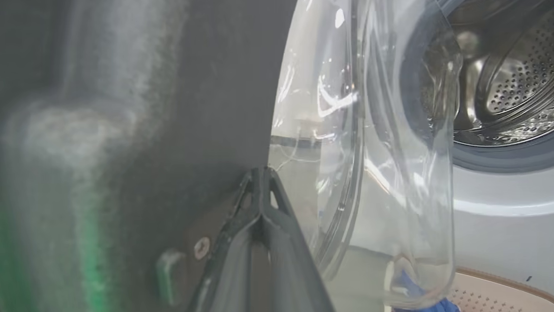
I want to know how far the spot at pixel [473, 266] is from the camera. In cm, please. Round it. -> 55 cm
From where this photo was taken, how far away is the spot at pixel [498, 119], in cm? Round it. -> 74 cm
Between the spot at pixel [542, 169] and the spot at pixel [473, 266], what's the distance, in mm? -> 244 mm
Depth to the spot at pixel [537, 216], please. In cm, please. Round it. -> 45 cm
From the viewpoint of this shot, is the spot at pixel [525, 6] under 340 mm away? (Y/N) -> N
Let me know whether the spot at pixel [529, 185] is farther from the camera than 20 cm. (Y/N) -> Y
